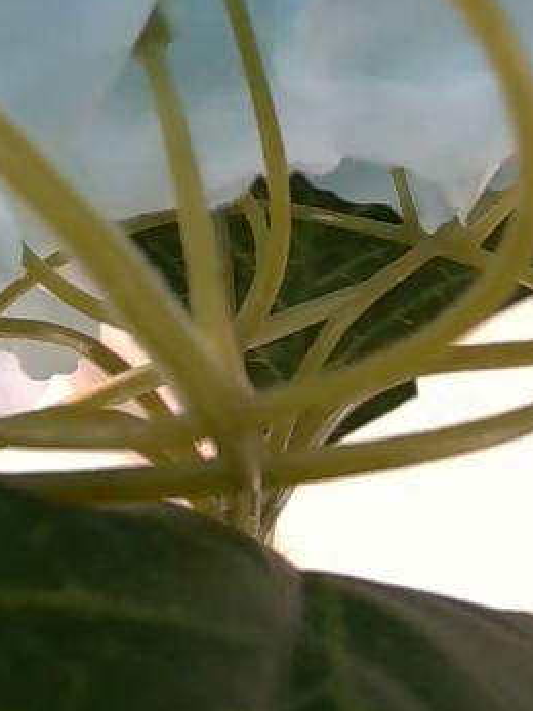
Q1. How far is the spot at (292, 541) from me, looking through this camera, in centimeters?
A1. The camera is 40.8 cm from the spot at (292, 541).

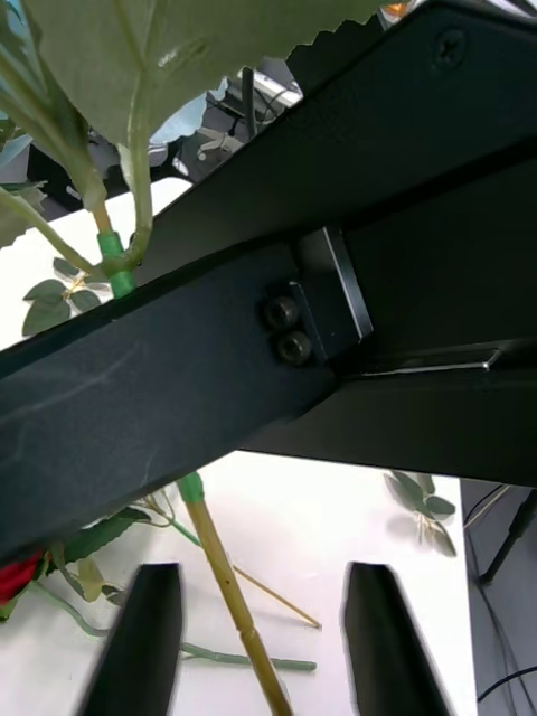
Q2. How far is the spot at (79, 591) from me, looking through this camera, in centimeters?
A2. The camera is 32.5 cm from the spot at (79, 591).

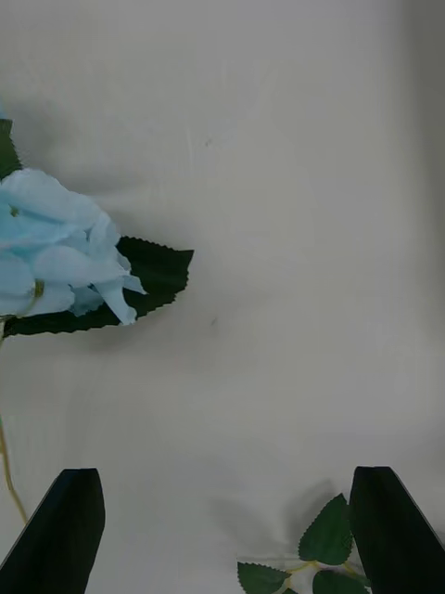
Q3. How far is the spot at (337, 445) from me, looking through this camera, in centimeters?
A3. The camera is 23.2 cm from the spot at (337, 445).

